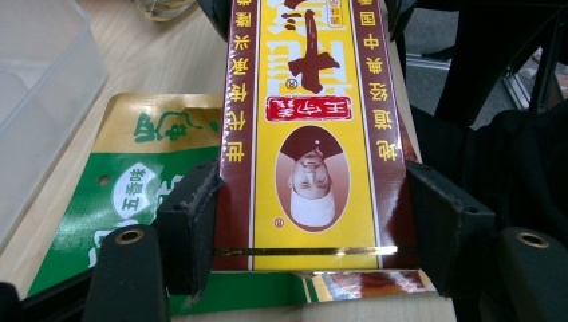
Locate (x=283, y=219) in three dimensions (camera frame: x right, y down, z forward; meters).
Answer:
(0.000, 0.017, 0.084)

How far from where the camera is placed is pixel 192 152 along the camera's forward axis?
0.196 meters

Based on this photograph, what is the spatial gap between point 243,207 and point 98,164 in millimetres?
150

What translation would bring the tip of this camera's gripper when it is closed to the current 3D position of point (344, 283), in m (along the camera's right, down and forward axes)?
(0.023, 0.061, 0.045)

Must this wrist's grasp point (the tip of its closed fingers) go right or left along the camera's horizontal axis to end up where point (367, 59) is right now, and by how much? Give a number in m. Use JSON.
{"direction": "right", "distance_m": 0.019}

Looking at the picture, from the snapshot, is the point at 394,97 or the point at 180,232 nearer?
the point at 180,232

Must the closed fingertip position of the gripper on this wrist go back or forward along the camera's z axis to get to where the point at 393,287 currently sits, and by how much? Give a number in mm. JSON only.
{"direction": "forward", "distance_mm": 46}

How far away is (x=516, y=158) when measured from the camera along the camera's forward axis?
9.77 inches

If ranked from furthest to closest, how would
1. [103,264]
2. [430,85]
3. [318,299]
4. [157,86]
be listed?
[430,85], [157,86], [318,299], [103,264]

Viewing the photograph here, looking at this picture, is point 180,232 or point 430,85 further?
point 430,85

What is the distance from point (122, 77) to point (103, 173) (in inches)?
4.21

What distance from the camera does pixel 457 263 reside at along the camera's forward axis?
0.068 m

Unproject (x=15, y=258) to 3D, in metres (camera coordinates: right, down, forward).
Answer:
(-0.150, 0.055, 0.162)

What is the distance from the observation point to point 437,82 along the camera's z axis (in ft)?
3.958

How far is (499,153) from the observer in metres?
0.266

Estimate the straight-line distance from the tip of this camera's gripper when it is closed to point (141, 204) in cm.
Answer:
11.5

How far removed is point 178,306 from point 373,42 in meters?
0.148

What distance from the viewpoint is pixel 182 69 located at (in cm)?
26.0

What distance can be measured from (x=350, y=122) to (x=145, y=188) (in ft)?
0.463

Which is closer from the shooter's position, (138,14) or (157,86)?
(157,86)

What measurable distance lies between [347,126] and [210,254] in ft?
0.186

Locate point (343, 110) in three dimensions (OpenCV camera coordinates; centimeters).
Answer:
(2.0, -1.6, 9.6)

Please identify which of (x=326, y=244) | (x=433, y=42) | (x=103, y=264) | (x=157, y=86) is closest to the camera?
(x=103, y=264)

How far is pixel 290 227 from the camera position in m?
0.083

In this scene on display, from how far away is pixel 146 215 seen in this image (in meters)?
0.170

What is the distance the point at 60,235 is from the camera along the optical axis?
159 mm
